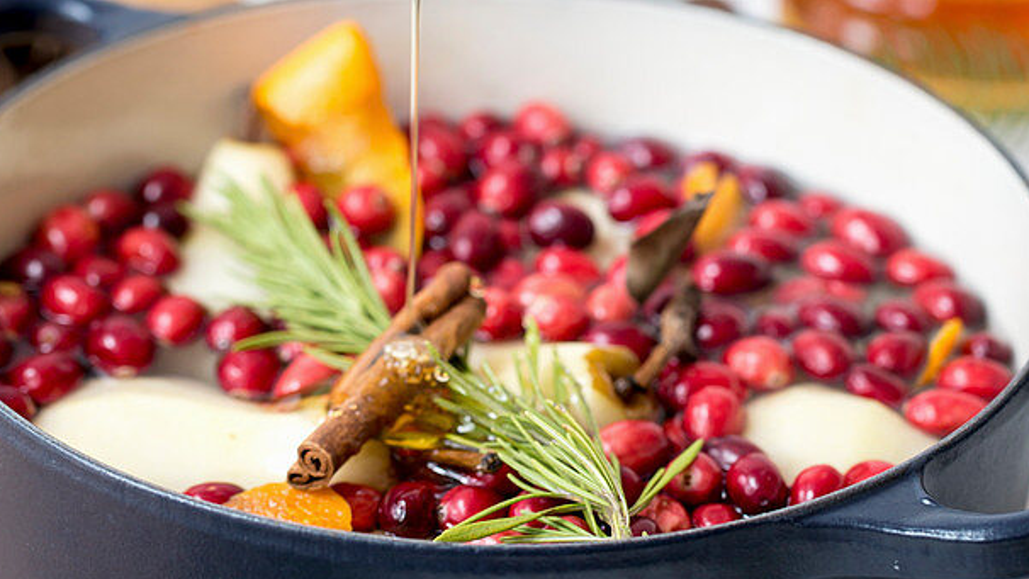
[request] what's the real distance the rosemary sprig at (303, 272) to the cinnamon stick at (391, 372)
No need to be exact.
[reply] 9 cm
[request] Guess how far point (180, 331) is from the lens. No need to be exact.
[reply] 72 cm
[request] how far past the pear slice at (827, 428) is point (647, 41), depth-wise
No need to be exact.
[reply] 11 cm
[request] How far are the pear slice at (827, 428) and point (129, 308) from each other? No need to be exact.
[reply] 17 cm
[request] 51 cm: is the cinnamon stick at (391, 372) farther than that from the camera?
[reply] yep
[request] Length of the straight line joining point (180, 331) and point (647, 41)? No need to be exact.
[reply] 14 cm
[request] So how far away from us is point (58, 267) in this picture? No need to be exact.
[reply] 73 cm
[request] Depth reading at the rosemary sprig at (303, 272)? No need to be exact.
[reply] 72 cm
